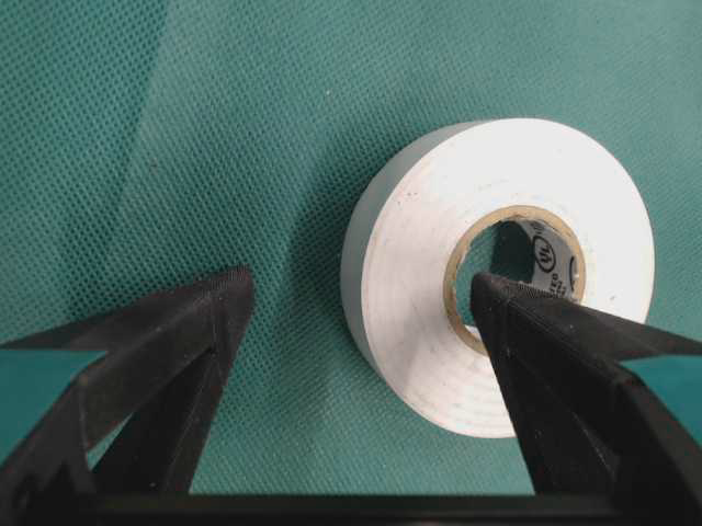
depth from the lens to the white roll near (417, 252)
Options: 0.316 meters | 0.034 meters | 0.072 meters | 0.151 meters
0.151 meters
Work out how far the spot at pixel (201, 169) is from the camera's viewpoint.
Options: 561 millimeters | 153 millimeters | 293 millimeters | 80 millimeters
153 millimeters
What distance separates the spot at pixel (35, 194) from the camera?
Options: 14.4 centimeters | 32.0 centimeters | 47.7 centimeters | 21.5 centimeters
14.4 centimeters
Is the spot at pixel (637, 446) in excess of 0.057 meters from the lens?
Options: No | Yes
Yes
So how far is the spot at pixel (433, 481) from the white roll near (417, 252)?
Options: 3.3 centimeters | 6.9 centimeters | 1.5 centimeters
6.9 centimeters
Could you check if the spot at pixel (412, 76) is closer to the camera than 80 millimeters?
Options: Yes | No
No
